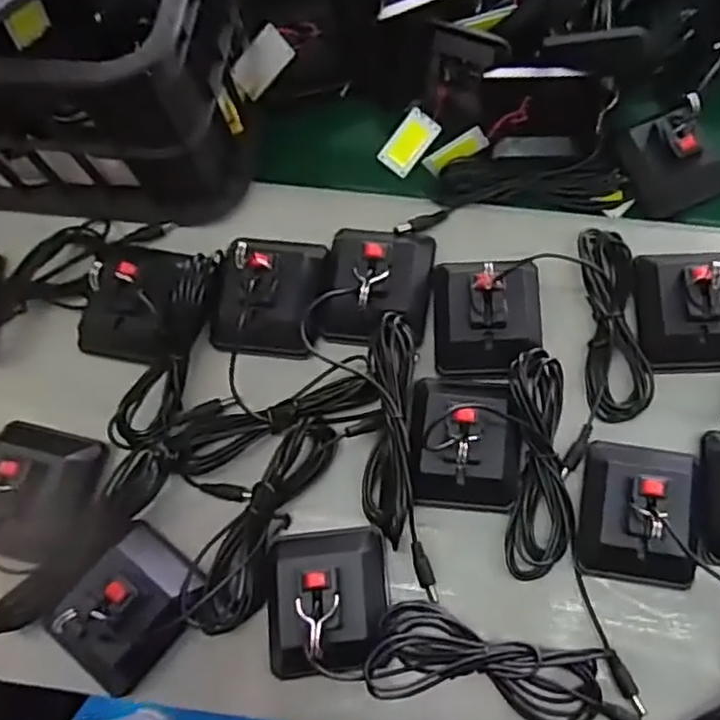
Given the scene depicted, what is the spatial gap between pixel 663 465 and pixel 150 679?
318 mm

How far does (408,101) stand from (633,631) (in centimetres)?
39.4

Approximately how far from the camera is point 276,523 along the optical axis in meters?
0.419

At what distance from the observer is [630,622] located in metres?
0.374

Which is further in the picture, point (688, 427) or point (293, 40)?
point (293, 40)

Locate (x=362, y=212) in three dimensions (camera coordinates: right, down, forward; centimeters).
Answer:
(0.6, -9.7, 48.6)

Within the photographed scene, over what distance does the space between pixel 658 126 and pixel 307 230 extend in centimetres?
24.6

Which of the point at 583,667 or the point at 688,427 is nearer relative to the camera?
the point at 583,667

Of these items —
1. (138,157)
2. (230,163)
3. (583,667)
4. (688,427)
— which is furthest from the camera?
(230,163)

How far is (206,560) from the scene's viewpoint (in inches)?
16.33

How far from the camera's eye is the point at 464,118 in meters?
0.509

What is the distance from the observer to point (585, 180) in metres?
0.478

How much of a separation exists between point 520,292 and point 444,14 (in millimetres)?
211

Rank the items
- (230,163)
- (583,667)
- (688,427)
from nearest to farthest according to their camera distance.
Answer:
(583,667), (688,427), (230,163)

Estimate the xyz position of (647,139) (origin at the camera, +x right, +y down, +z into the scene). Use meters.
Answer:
(0.196, -0.146, 0.461)

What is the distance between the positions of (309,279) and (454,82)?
0.182 meters

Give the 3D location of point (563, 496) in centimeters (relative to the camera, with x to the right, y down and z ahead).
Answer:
(12.2, 8.2, 39.5)

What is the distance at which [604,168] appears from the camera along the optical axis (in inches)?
18.58

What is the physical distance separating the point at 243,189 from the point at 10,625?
0.309 metres

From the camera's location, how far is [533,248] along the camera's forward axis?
459 mm

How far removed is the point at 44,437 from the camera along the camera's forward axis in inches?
17.75

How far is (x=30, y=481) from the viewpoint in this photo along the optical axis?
0.432 metres
